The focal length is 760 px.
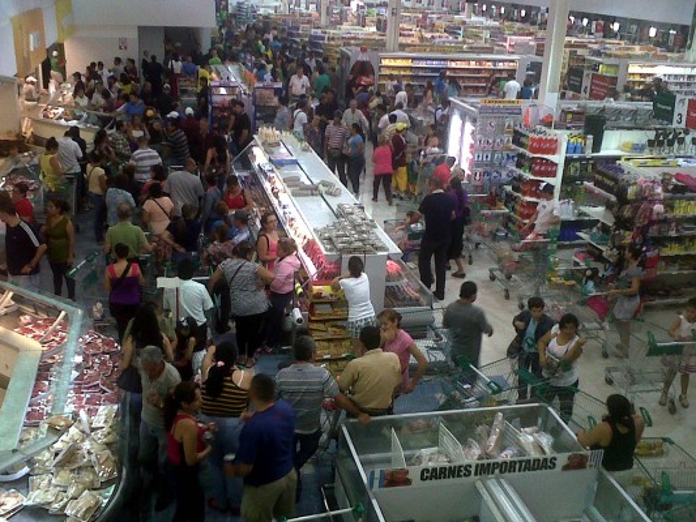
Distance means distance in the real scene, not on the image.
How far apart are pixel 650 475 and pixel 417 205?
7230mm

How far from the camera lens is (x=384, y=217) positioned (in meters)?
13.5

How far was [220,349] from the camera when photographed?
537cm

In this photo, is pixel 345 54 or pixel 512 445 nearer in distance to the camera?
pixel 512 445

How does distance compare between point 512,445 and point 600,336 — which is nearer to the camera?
point 512,445

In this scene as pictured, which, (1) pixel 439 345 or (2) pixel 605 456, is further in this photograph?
(1) pixel 439 345

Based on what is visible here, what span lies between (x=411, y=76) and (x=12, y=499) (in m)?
18.8

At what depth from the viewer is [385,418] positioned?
5448mm

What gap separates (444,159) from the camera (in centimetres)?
1315

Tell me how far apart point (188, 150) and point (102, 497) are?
9.14 m

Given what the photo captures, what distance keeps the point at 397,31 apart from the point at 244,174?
11282 mm

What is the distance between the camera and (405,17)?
34.4 meters

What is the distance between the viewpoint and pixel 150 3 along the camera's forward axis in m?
21.6

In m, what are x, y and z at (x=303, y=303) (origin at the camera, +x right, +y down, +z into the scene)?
(-0.50, 0.47, 8.48)

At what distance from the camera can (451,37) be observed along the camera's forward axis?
2835 centimetres

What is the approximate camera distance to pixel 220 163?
12161 millimetres

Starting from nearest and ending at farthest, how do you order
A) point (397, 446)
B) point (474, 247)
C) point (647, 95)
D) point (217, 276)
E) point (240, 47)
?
point (397, 446) → point (217, 276) → point (474, 247) → point (647, 95) → point (240, 47)

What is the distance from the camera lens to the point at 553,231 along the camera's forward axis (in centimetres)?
1102

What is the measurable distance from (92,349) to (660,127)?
35.0 feet

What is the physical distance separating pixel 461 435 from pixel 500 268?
17.9ft

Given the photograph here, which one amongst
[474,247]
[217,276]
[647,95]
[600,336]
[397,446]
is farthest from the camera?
[647,95]

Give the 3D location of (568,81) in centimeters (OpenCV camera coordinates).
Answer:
(581, -473, 2006)

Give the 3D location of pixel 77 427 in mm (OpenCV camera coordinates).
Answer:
(-2001, 1232, 5598)
